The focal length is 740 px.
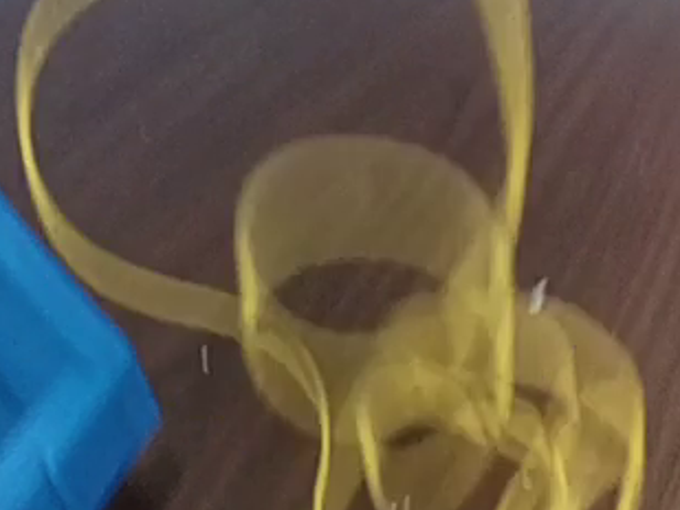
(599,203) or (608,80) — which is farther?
(608,80)

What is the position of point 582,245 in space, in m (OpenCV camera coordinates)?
(0.097, -0.004, 0.285)

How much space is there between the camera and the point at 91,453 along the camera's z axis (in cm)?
18.9

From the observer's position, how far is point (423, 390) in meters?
0.241

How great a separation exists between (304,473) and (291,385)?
0.115 ft

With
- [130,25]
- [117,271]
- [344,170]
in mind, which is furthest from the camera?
[130,25]

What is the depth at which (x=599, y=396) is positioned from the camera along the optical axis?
23.2 cm

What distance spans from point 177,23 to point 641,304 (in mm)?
343

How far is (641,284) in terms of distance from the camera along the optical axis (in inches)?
10.49

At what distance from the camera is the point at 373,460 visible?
0.738ft

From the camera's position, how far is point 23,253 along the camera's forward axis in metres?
0.177

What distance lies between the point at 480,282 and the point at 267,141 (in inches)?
5.29

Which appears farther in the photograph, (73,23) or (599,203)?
(73,23)

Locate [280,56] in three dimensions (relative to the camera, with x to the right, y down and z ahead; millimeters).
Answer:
(-36, -114, 416)

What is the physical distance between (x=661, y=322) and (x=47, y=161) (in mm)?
298

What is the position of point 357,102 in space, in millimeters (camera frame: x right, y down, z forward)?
(8, -78, 373)

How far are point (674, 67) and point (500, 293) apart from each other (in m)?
0.209

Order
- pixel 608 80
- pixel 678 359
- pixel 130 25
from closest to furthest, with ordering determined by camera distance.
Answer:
1. pixel 678 359
2. pixel 608 80
3. pixel 130 25

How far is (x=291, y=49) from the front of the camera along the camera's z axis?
42.0 cm

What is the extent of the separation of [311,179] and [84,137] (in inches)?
5.24

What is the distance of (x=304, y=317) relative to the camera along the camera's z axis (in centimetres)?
27.1

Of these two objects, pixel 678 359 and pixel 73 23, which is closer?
pixel 678 359

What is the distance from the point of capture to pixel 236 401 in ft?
0.813
